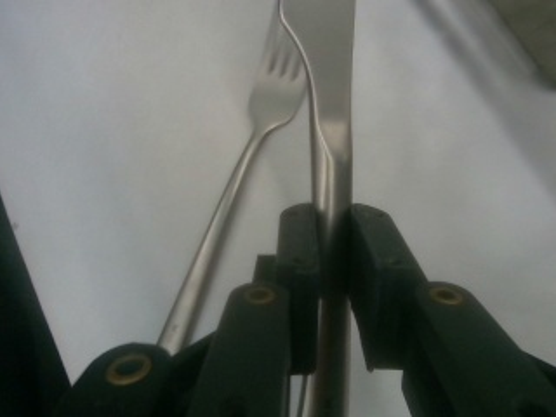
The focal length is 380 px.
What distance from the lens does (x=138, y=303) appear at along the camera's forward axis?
6.74 inches

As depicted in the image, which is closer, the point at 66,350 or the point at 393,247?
the point at 393,247

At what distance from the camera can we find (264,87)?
0.176 m

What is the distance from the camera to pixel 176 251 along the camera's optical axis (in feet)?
0.563

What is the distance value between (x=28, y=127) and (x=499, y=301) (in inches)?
9.20

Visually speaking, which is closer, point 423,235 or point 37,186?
point 423,235

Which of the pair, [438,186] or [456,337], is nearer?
[456,337]

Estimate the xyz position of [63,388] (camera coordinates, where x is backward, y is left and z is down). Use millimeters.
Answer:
(-241, 134, 112)

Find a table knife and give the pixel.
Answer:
(329, 79)

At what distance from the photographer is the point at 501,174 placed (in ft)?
0.494

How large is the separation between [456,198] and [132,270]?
0.145 m

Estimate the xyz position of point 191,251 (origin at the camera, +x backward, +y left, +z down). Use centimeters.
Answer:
(-17.0, 3.8, 1.9)

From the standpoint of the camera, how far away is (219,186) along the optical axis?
0.173 meters

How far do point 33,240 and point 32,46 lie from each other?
104mm

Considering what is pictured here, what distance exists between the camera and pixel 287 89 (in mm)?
173

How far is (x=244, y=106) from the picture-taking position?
177 millimetres

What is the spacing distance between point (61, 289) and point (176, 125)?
3.65 inches

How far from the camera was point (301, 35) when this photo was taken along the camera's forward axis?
92 millimetres
